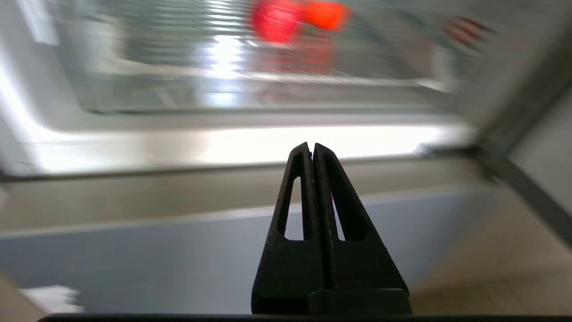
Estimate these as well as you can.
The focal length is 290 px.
Judging by depth only, is the surface at (x=91, y=216) nearer to the viewer than the surface at (x=558, y=179)? (Y/N)
Answer: Y
Is the surface at (x=52, y=105) more remote from the camera than the surface at (x=192, y=309)? (Y/N)
Answer: N
Can you tell how far the surface at (x=166, y=136) is from the camera?
Answer: approx. 290 millimeters
So how far away from us is the surface at (x=48, y=304) in this picture?
Answer: approx. 330 millimeters
How far is the surface at (x=91, y=216) from the surface at (x=558, y=179)?
Answer: approx. 466 millimeters
Give the depth of the surface at (x=145, y=168) relative to the camera.
Answer: approx. 302 millimeters
